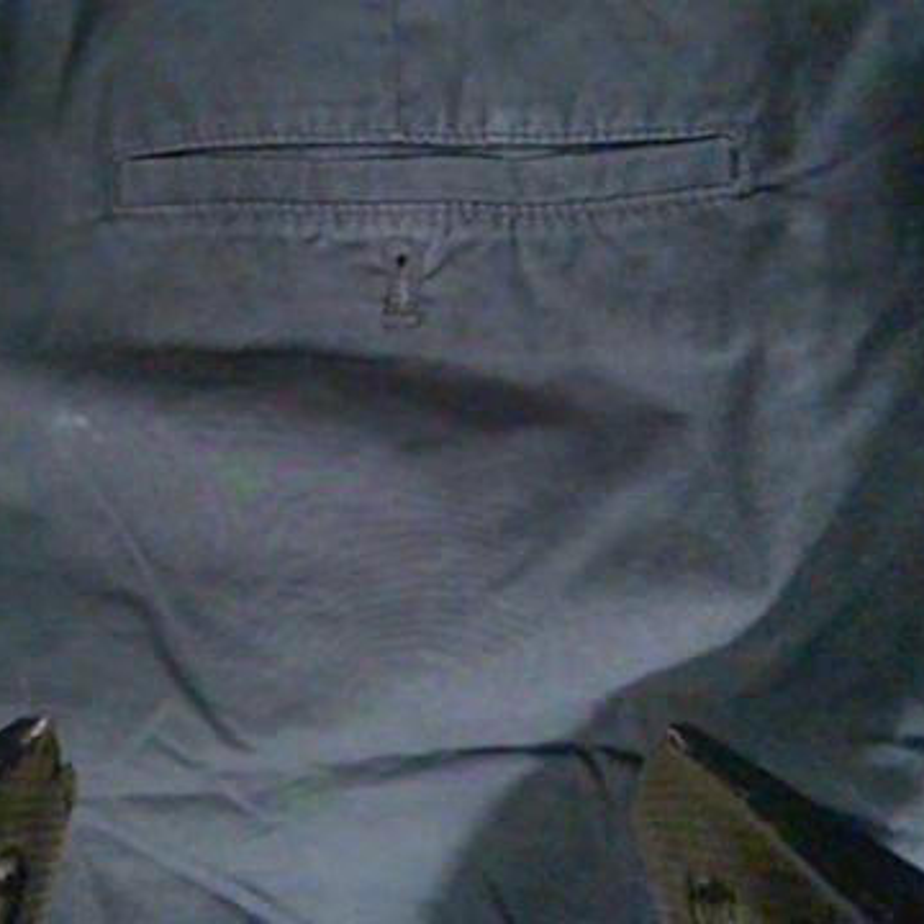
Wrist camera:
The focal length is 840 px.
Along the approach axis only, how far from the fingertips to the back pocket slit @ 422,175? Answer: The back pocket slit @ 422,175 is 5.7 in ahead.
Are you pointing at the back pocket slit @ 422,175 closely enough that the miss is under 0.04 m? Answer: No.
